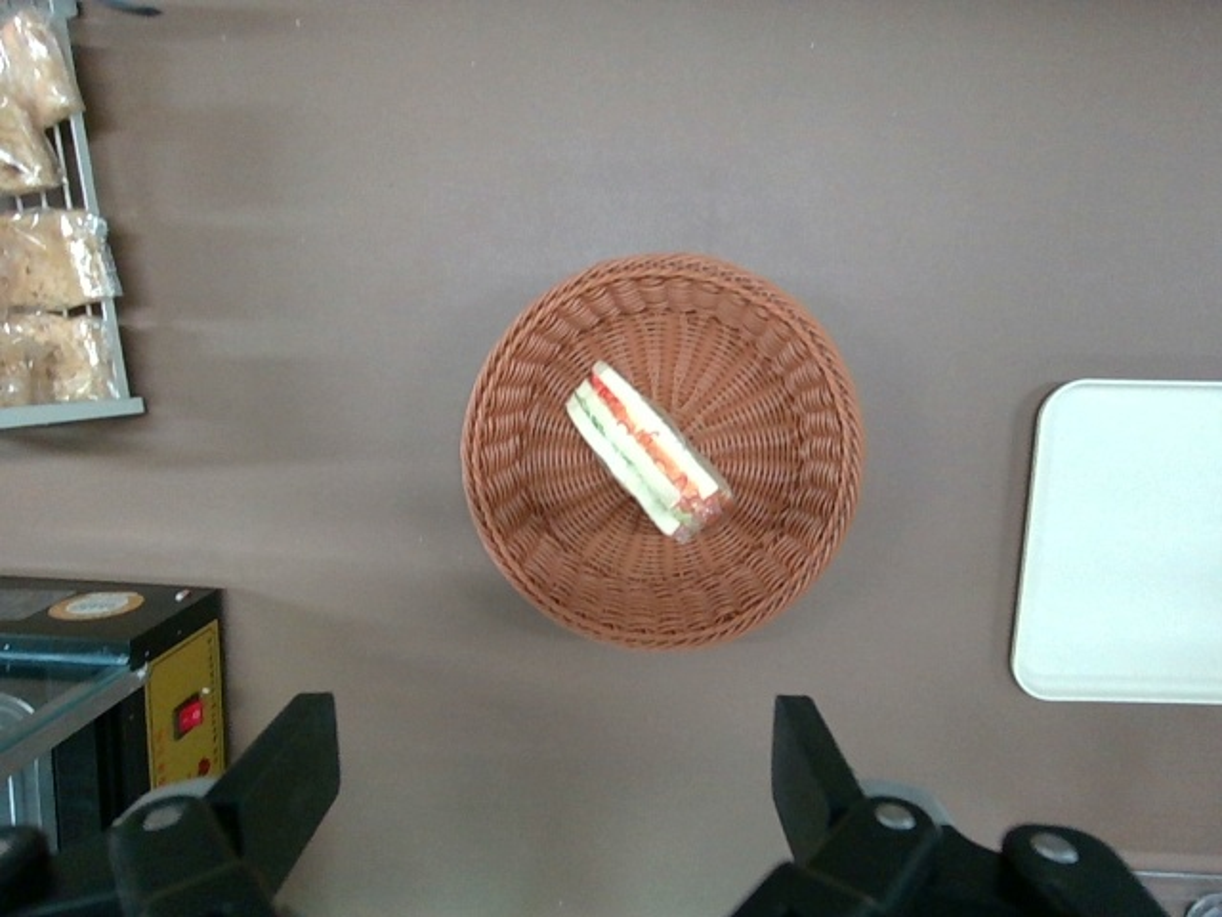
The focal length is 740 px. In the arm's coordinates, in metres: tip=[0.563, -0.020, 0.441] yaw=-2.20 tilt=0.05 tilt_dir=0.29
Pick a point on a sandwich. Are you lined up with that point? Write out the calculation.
Sandwich: pixel (650, 451)
Going straight down, the gripper lands at: (615, 476)
Offset right in the picture ≈ 0.023 m
Offset up in the picture ≈ 0.017 m
Picture right, in the arm's axes = (cos(yaw), sin(yaw)) = (cos(-2.20), sin(-2.20)) = (-0.589, -0.808)
Picture up, in the arm's axes = (-sin(yaw), cos(yaw)) = (0.808, -0.589)
Move = offset right · picture right + offset up · picture up = 0.023 · (-0.589, -0.808) + 0.017 · (0.808, -0.589) = (0.000, -0.029) m
New position = tip + move = (0.563, -0.020) + (0.000, -0.029) = (0.563, -0.049) m
Length of the move = √(0.000² + (-0.029)²) = 0.029 m
Lined up (within 0.02 m)? 0.029 ≥ 0.02, so no
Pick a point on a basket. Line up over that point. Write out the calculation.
Basket: pixel (764, 383)
Going straight down, the gripper lands at: (615, 476)
Offset right in the picture ≈ 0.113 m
Offset up in the picture ≈ 0.060 m
Picture right, in the arm's axes = (cos(yaw), sin(yaw)) = (cos(-2.20), sin(-2.20)) = (-0.589, -0.808)
Picture up, in the arm's axes = (-sin(yaw), cos(yaw)) = (0.808, -0.589)
Move = offset right · picture right + offset up · picture up = 0.113 · (-0.589, -0.808) + 0.060 · (0.808, -0.589) = (-0.018, -0.127) m
New position = tip + move = (0.563, -0.020) + (-0.018, -0.127) = (0.545, -0.147) m
Length of the move = √((-0.018)² + (-0.127)²) = 0.128 m
Lined up before the move (within 0.02 m)? 0.128 ≥ 0.02, so no
